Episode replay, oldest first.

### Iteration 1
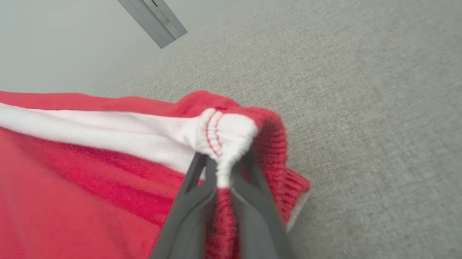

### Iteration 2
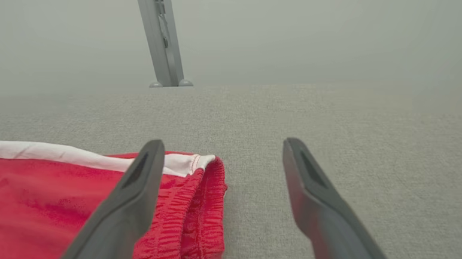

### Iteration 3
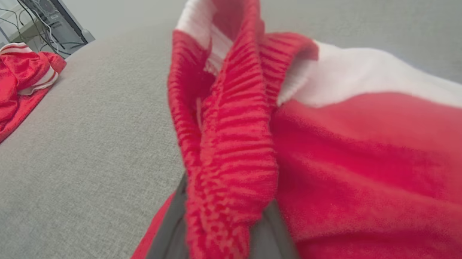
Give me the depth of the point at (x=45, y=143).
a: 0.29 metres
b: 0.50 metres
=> a
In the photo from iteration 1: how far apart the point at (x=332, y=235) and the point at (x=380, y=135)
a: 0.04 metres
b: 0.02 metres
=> a
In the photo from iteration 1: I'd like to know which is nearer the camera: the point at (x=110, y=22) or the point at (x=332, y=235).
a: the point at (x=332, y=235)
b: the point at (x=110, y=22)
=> a
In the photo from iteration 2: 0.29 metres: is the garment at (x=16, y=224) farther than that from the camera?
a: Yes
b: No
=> b
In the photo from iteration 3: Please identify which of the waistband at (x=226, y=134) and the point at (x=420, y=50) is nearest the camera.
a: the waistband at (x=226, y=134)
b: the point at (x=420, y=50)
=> a
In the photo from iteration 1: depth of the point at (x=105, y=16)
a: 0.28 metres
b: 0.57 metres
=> b
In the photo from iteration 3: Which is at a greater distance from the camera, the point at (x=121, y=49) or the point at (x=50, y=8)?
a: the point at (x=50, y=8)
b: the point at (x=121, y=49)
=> a
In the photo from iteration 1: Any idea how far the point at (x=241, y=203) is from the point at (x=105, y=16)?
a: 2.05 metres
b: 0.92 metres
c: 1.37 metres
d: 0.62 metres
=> d
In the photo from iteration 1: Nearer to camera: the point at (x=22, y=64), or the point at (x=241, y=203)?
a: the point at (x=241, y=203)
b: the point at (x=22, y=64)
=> a
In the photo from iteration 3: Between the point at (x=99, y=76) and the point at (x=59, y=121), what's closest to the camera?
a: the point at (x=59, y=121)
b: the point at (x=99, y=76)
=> a
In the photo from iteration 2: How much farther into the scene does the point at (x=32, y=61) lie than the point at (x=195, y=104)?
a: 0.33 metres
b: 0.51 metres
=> a
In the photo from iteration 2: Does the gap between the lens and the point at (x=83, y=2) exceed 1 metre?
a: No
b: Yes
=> a
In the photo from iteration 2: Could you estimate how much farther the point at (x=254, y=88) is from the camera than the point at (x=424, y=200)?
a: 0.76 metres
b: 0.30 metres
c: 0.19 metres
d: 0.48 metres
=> c
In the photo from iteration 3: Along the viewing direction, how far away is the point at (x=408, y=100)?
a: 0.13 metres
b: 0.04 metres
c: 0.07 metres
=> a
